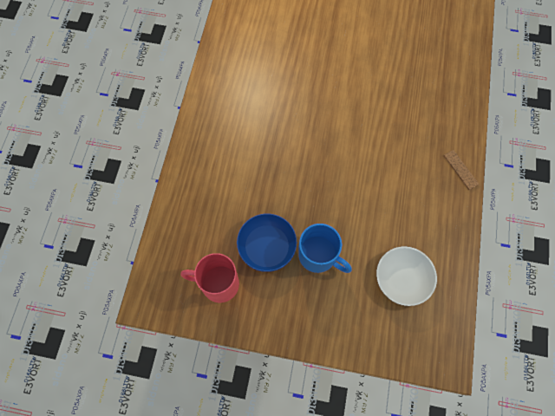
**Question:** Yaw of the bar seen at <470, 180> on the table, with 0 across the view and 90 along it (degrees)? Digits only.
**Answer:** 61

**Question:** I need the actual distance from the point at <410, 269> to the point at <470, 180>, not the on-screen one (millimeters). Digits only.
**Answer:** 246

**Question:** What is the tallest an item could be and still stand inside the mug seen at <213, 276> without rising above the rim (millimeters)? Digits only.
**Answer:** 94

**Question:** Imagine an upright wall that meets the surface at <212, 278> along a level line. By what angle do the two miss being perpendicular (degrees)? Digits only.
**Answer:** 0

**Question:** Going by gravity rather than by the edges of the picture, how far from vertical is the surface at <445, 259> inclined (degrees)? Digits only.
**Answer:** 90

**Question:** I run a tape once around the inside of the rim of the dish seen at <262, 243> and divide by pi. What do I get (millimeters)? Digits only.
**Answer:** 117

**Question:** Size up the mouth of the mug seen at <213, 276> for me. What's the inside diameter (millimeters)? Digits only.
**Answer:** 72

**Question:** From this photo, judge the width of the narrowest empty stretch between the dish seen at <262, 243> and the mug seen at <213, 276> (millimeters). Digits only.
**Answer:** 24

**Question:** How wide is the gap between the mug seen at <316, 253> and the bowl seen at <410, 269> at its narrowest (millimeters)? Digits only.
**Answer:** 53

